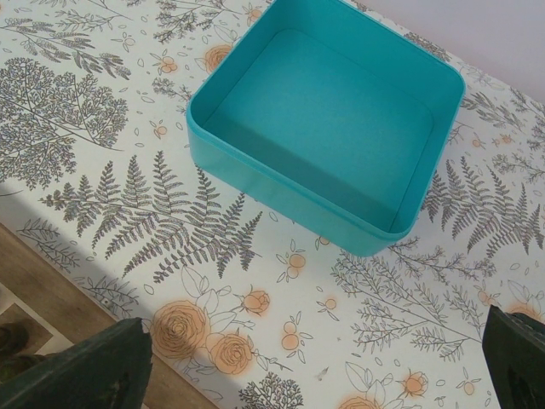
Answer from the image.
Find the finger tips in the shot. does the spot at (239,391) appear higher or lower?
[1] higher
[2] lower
2
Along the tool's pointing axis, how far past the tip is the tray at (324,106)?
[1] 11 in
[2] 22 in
1
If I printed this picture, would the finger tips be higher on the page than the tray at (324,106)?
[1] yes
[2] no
2
